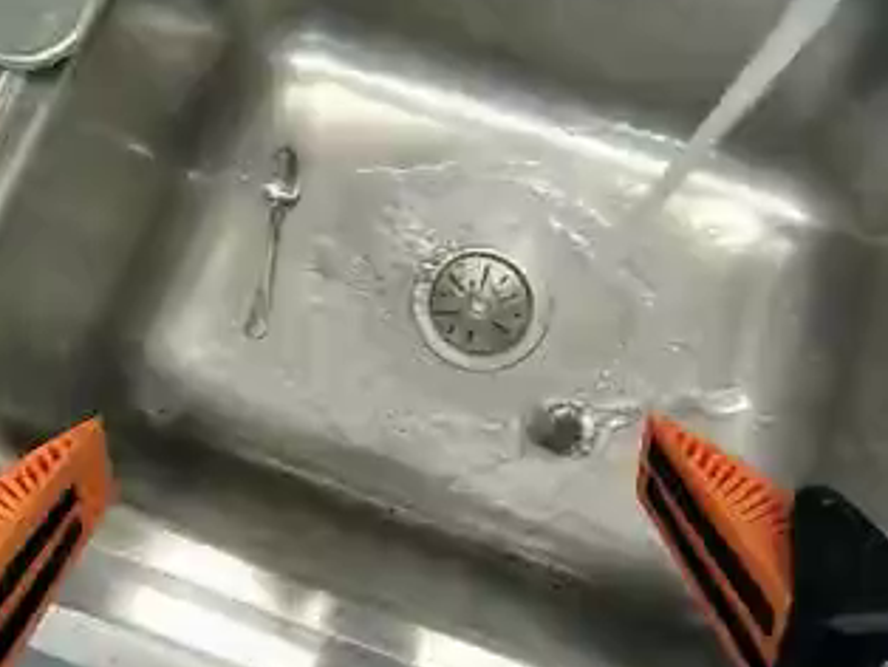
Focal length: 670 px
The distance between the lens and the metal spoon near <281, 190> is 551 millimeters.
